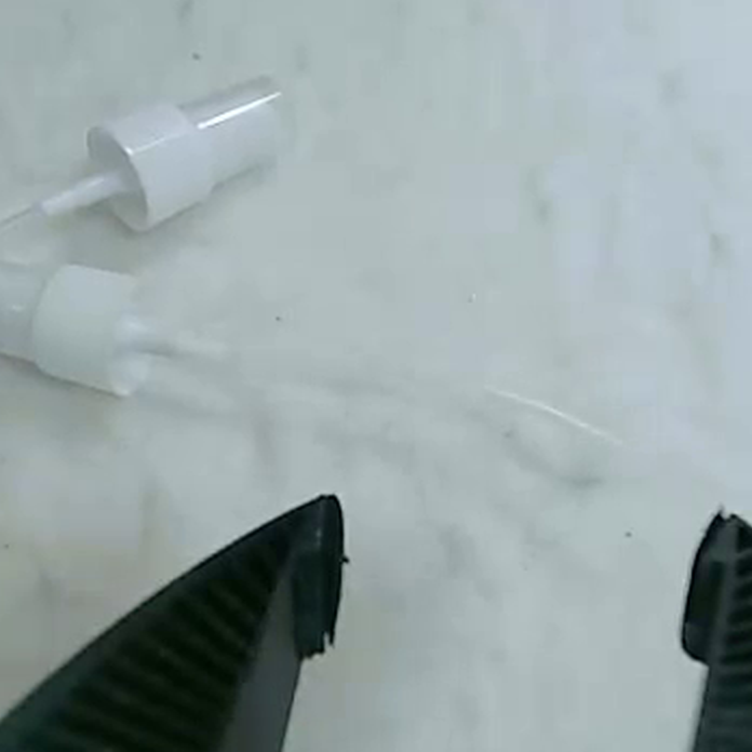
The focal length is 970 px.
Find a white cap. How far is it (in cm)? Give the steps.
Location: (160, 156)
Endpoints: (149, 108), (186, 205)
Size in the image = sqrt((186 - 149)**2 + (205 - 108)**2) = 104 px
Physical size ~ 2.0 cm
Depth = focal length * physical size / size in the image = 970 * 2.0 / 104 = 18.7 cm
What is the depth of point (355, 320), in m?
0.201
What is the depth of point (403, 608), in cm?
17.2
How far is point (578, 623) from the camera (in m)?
0.172
